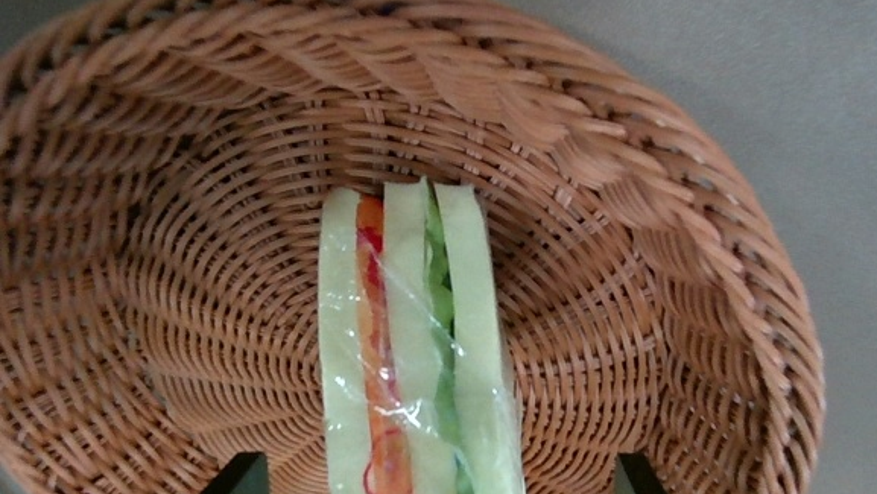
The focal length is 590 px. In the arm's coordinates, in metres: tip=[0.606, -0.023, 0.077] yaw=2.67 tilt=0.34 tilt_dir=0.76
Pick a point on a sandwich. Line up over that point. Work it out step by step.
Sandwich: at (412, 402)
Going straight down, the gripper lands at: (446, 461)
Offset right in the picture ≈ -0.009 m
Offset up in the picture ≈ 0.018 m
Picture right, in the arm's axes = (cos(yaw), sin(yaw)) = (cos(2.67), sin(2.67)) = (-0.891, 0.454)
Picture up, in the arm's axes = (-sin(yaw), cos(yaw)) = (-0.454, -0.891)
Move = offset right × picture right + offset up × picture up = -0.009 × (-0.891, 0.454) + 0.018 × (-0.454, -0.891) = (0.000, -0.020) m
Target = tip + move = (0.606, -0.023) + (0.000, -0.020) = (0.606, -0.043) m
Length of the move = √(0.000² + (-0.020)²) = 0.02000 m
Lined up before the move (within 0.02 m)? 0.02000 ≥ 0.02, so no
